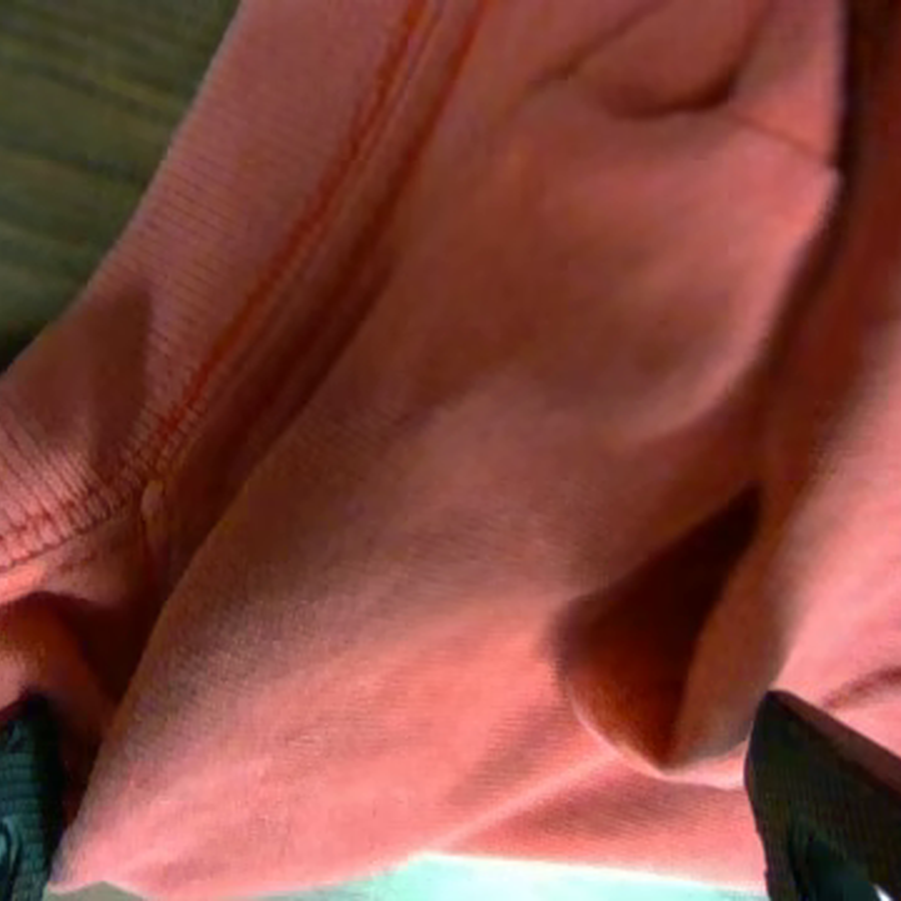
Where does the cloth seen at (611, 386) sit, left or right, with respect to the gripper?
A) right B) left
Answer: A
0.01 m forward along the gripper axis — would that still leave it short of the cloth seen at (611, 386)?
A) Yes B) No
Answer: A
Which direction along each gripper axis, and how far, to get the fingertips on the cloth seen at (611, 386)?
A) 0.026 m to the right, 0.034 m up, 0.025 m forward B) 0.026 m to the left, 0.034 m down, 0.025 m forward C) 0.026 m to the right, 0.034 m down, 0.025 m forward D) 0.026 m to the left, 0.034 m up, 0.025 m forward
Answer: A
